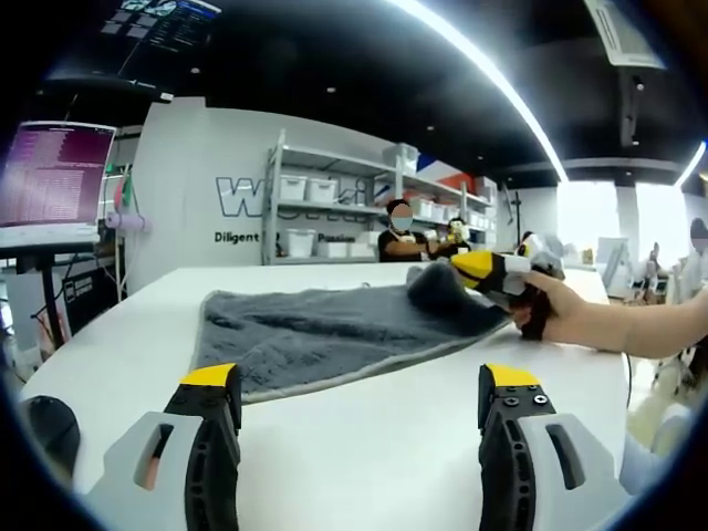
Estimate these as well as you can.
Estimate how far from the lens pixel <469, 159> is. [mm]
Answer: around 4057 mm
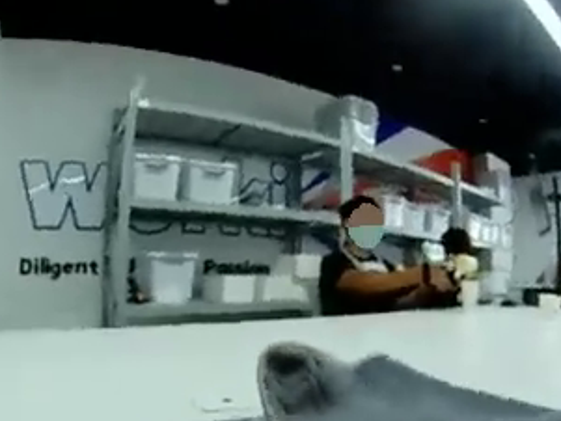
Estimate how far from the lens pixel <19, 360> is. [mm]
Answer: around 489 mm
